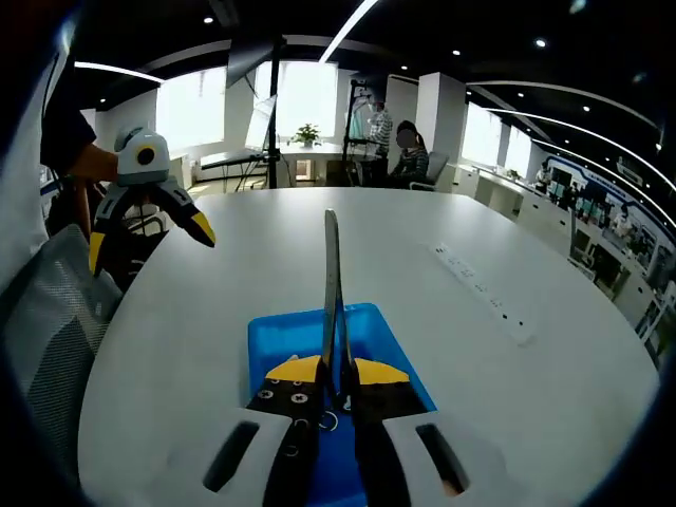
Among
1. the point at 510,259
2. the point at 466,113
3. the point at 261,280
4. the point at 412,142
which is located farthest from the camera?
the point at 466,113

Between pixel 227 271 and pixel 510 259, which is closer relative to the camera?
pixel 227 271

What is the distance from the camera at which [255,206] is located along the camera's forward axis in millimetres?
583

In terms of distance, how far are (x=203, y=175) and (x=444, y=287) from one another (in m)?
4.756

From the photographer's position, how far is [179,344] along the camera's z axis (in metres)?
0.195

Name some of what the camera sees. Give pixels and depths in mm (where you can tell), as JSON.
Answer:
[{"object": "tweezers", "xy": [332, 277]}, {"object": "container", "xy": [277, 342], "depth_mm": 197}]

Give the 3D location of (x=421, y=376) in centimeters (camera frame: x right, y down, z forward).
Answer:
(8.4, 12.1, 19.5)

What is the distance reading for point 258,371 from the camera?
0.479 feet

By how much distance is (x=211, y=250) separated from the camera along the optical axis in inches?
14.59

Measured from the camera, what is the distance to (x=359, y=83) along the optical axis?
150.0 centimetres

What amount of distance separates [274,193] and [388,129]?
2.018 m

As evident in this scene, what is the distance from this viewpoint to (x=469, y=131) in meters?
3.821

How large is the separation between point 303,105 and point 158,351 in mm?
4412

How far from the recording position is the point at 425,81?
10.192 feet

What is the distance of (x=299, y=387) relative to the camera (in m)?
0.076

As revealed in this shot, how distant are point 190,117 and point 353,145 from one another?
11.520 feet

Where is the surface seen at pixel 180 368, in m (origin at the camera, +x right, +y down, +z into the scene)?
(-0.169, 0.116, 0.170)
